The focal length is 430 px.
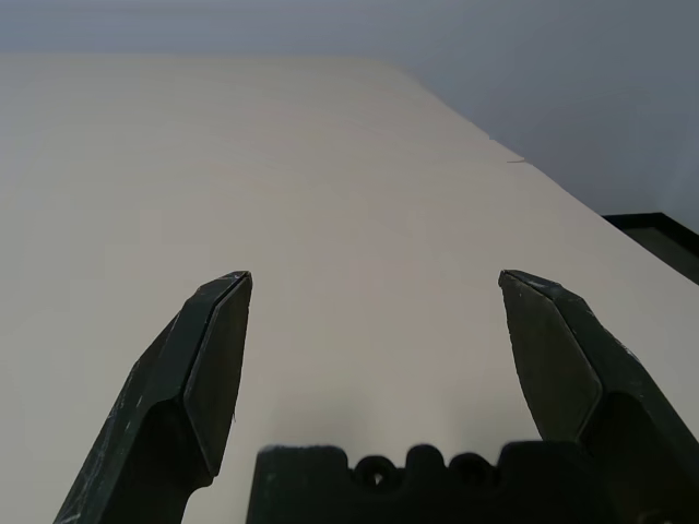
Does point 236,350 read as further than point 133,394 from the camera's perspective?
Yes

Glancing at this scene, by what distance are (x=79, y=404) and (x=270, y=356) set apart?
8.5 cm

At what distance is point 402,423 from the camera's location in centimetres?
18.7

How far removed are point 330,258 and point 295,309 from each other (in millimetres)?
55

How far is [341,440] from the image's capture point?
0.18 m

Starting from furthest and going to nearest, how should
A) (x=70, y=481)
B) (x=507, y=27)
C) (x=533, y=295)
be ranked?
(x=507, y=27), (x=70, y=481), (x=533, y=295)

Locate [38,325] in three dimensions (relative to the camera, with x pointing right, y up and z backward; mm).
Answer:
(-160, -33, -226)

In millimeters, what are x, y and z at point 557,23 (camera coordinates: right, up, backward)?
(451, 501, -888)

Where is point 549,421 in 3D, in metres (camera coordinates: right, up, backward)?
(0.045, -0.034, -0.092)

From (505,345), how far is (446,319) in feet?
0.11

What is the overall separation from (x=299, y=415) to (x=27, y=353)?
0.457 feet

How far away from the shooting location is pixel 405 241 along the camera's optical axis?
1.019 feet

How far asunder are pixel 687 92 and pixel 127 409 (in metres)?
1.40

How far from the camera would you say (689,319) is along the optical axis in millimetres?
253

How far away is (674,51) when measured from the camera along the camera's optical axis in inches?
38.73

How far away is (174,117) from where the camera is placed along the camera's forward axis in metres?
0.52

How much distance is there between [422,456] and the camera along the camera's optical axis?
0.197 feet

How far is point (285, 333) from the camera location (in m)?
0.23

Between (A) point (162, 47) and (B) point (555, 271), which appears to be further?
(A) point (162, 47)

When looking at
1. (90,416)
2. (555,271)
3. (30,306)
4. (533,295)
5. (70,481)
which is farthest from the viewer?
(555,271)

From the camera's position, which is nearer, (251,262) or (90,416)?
(90,416)

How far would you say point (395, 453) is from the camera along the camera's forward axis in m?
0.17
